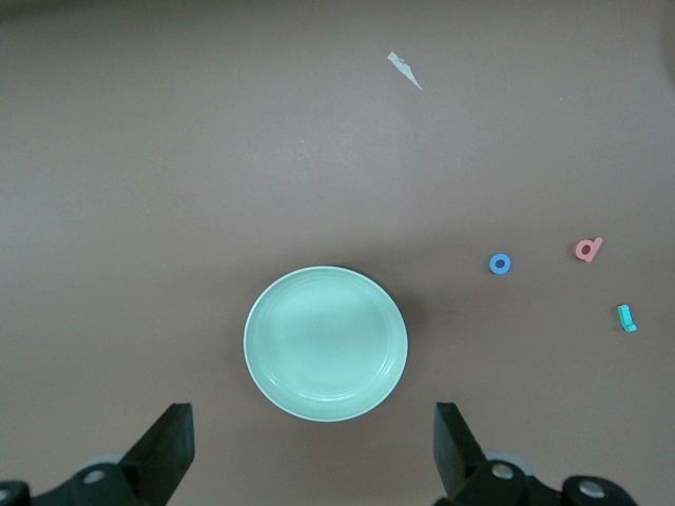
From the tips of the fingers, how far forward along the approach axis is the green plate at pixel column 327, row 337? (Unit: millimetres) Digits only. 343
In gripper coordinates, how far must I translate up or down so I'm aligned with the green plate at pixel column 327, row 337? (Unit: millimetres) 69 down
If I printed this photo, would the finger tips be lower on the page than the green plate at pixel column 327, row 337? yes
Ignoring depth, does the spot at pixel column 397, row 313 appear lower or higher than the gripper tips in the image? higher
